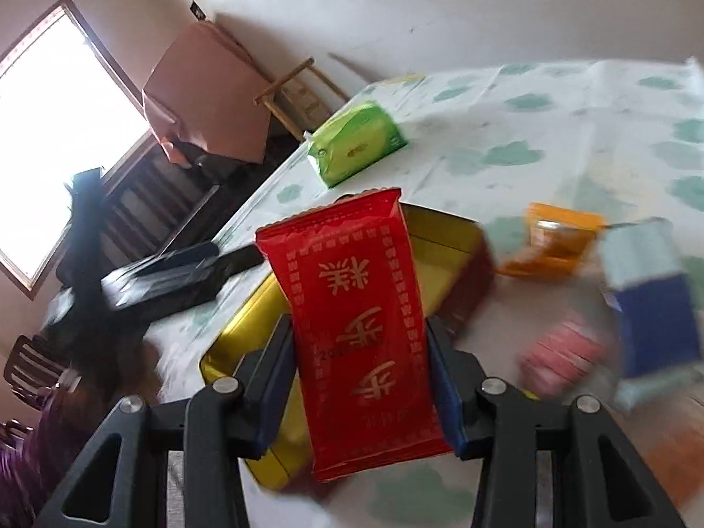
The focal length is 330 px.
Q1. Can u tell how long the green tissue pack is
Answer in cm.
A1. 12.9cm.

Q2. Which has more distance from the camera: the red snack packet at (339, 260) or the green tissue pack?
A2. The green tissue pack.

